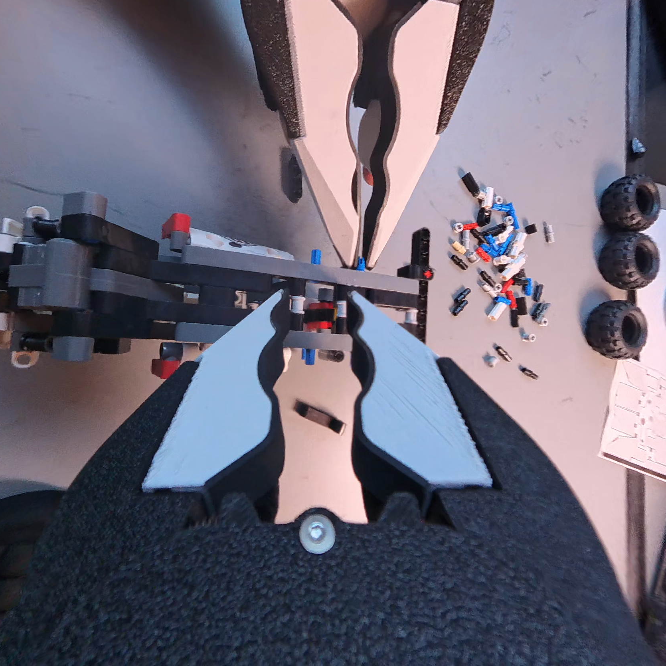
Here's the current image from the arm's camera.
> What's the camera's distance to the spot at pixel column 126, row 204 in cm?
18.3 cm
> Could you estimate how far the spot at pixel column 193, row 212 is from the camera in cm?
19.7 cm
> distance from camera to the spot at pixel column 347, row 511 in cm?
23.1 cm
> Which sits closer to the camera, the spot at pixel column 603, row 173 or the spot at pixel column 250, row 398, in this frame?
the spot at pixel column 250, row 398
